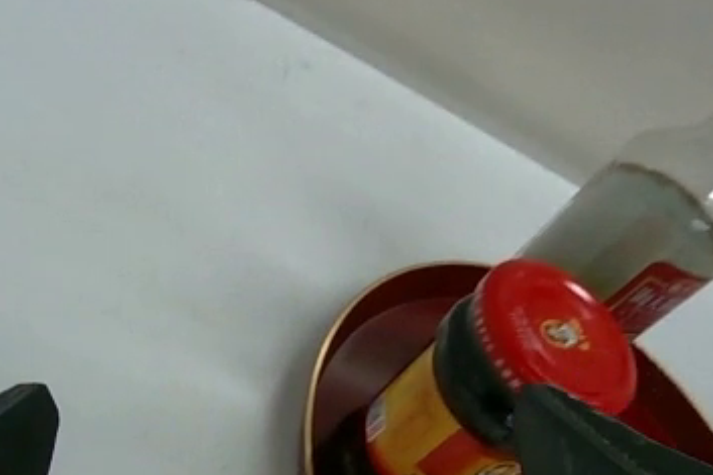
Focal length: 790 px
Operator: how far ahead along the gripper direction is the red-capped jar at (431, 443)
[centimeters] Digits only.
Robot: 7.0
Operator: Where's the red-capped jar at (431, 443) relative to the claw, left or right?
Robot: right
